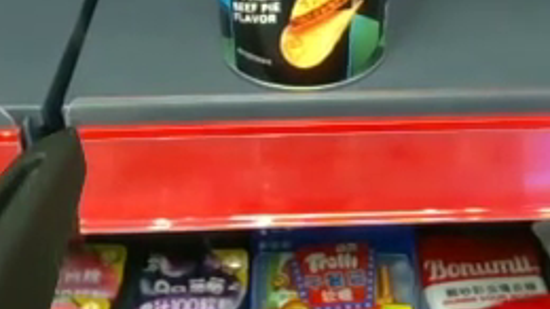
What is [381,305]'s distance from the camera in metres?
0.610

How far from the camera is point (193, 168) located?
0.235m

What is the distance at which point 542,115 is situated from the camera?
9.24 inches

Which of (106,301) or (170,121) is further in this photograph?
(106,301)

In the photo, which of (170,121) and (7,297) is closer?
(7,297)

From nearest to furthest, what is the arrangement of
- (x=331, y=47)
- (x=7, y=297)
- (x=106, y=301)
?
(x=7, y=297), (x=331, y=47), (x=106, y=301)

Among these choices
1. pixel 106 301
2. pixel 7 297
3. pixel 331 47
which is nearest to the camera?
pixel 7 297

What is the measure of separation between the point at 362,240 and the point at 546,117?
43.9 centimetres

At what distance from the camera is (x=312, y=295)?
0.619m

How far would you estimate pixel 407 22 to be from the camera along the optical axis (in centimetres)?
28.3

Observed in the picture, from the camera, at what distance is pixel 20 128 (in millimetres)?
243

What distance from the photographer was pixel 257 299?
62.6 centimetres

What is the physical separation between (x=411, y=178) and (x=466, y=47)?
2.54 inches

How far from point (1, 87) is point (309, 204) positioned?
118mm

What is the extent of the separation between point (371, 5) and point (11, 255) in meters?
0.167

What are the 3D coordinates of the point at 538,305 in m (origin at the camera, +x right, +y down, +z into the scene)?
(0.235, 0.135, 0.605)

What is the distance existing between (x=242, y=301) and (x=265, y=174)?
0.415 m

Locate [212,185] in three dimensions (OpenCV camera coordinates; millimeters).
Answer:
(-22, 11, 236)

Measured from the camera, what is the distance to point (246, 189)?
0.776ft

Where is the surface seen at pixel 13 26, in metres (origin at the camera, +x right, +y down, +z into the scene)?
(-0.105, -0.051, 0.282)

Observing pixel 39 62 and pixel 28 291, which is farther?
pixel 39 62

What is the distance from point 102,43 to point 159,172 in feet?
0.210

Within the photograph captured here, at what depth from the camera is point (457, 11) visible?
28.9 cm
